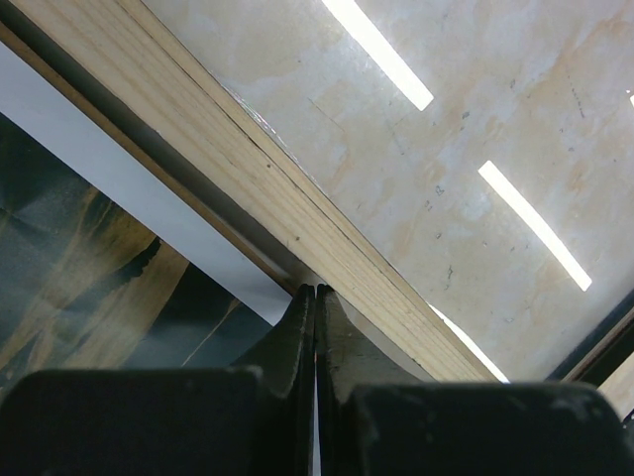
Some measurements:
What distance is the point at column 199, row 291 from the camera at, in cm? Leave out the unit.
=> 13.3
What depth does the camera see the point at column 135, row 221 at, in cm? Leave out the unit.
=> 11.8
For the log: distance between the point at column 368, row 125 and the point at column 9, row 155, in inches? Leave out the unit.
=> 4.0
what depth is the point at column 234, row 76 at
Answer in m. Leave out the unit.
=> 0.120
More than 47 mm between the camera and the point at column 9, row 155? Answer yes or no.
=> Yes.
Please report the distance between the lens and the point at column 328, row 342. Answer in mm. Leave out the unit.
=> 91
